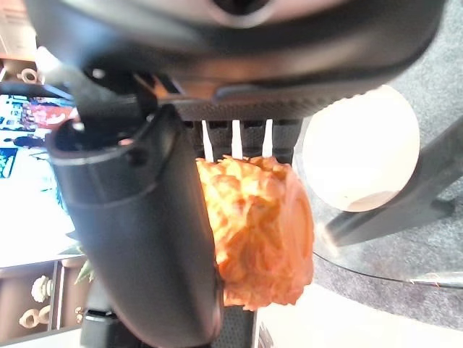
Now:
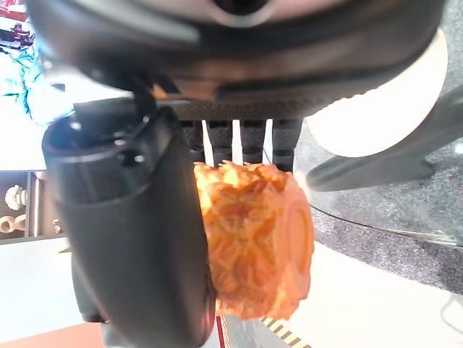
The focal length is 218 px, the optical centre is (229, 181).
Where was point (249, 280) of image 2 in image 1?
moved
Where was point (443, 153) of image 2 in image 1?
[455, 189]
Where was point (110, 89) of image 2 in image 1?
moved
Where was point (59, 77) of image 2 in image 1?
on the gripper
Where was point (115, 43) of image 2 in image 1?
on the gripper
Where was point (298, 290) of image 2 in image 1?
moved
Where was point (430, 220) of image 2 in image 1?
out of view
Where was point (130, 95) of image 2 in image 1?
moved
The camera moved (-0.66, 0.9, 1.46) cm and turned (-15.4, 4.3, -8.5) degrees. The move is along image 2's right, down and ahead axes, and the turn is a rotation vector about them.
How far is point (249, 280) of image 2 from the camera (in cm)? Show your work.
In image 1: it moved, so can't triangulate
Estimated depth ≈ 9.4 cm
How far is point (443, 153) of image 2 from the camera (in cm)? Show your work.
In image 1: (455, 189)
Lens distortion: small
With the camera's turn undone = (455, 189) rotated by (15.4, -4.3, 8.5) degrees = (426, 162)
Parallax in x = 426 − 443 = -17 px
Pixels from centre = 426 − 229 = 197 px
Depth = (focal length × move right − pixels from centre × move ahead) / parallax = (218 × (-0.66) − 197 × 1.46) / (-17) = (-143.88 − 287.62) / (-17) = -431.5 / (-17) = 25.4 cm
